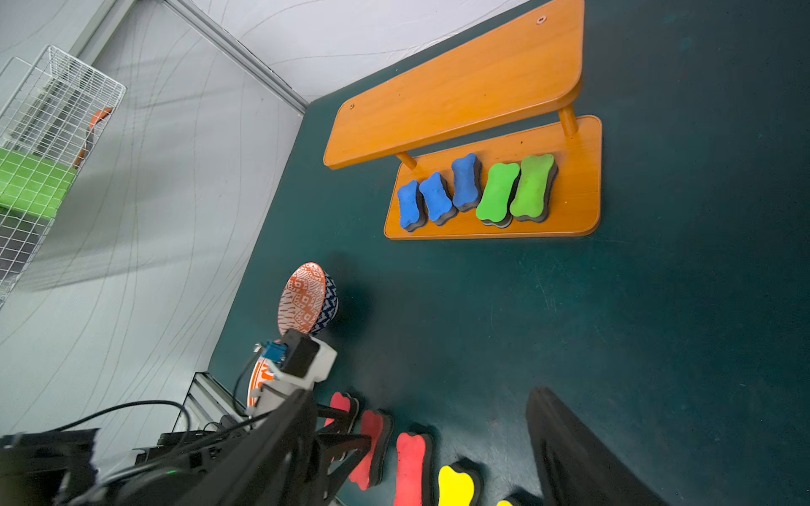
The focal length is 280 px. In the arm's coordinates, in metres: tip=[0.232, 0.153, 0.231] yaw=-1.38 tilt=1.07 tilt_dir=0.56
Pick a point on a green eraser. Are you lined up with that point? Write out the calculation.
Green eraser: at (538, 167)
Where the gripper would land if lowered vertically: (553, 414)
Offset right in the picture ≈ 0.040 m (measured in the arm's xy plane; from this camera angle, the point appears left of the landing spot)
Offset up in the picture ≈ 0.229 m
Picture right, in the arm's axes = (cos(yaw), sin(yaw)) = (cos(-1.38), sin(-1.38)) = (0.190, -0.982)
Picture up, in the arm's axes = (-sin(yaw), cos(yaw)) = (0.982, 0.190)
Move = offset right × picture right + offset up × picture up = 0.040 × (0.190, -0.982) + 0.229 × (0.982, 0.190) = (0.232, 0.004) m
Goal = tip + move = (0.232, 0.153) + (0.232, 0.004) = (0.464, 0.157) m
Length of the move = √(0.232² + 0.004²) = 0.232 m
Lined up (within 0.02 m)? 0.232 ≥ 0.02, so no
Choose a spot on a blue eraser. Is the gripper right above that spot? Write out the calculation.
Blue eraser: at (465, 165)
Where the gripper would land if lowered vertically: (553, 414)
Offset right in the picture ≈ -0.043 m
Offset up in the picture ≈ 0.270 m
Picture right, in the arm's axes = (cos(yaw), sin(yaw)) = (cos(-1.38), sin(-1.38)) = (0.190, -0.982)
Picture up, in the arm's axes = (-sin(yaw), cos(yaw)) = (0.982, 0.190)
Move = offset right × picture right + offset up × picture up = -0.043 × (0.190, -0.982) + 0.270 × (0.982, 0.190) = (0.257, 0.094) m
Goal = tip + move = (0.232, 0.153) + (0.257, 0.094) = (0.489, 0.247) m
Length of the move = √(0.257² + 0.094²) = 0.274 m
Lined up (within 0.02 m)? 0.274 ≥ 0.02, so no
